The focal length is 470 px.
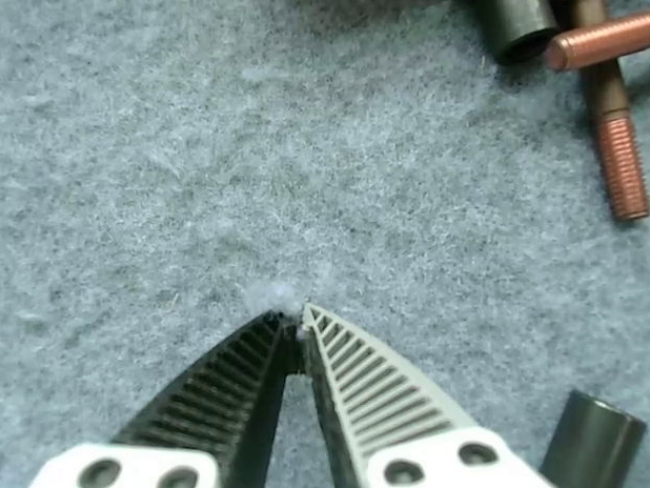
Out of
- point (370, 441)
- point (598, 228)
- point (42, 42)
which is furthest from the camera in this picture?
point (42, 42)

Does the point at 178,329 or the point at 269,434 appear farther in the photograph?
the point at 178,329

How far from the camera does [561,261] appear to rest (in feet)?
0.431

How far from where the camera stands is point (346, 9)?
0.147 metres

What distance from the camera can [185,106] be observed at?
150 mm

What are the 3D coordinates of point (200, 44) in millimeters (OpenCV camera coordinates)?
(-40, -64, 152)

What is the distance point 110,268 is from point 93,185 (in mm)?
27

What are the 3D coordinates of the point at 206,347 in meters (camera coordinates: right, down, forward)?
(-0.035, 0.031, 0.141)

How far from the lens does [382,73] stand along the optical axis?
143 mm

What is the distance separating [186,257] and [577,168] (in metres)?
0.116

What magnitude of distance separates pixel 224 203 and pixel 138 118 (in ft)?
0.133

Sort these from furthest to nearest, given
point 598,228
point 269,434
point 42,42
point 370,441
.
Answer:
point 42,42 > point 598,228 > point 269,434 > point 370,441

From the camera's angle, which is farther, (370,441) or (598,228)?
(598,228)

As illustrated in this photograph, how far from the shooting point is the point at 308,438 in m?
0.135

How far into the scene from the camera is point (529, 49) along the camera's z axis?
134 millimetres

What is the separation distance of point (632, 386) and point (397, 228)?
0.075 metres

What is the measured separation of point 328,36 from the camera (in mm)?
147

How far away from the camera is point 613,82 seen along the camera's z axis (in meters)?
0.127

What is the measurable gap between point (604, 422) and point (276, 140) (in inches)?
4.49

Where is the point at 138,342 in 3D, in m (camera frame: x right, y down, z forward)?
(-0.056, 0.030, 0.144)

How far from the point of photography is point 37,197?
15.3 cm

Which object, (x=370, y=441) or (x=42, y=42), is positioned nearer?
(x=370, y=441)

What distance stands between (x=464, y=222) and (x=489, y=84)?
41 mm
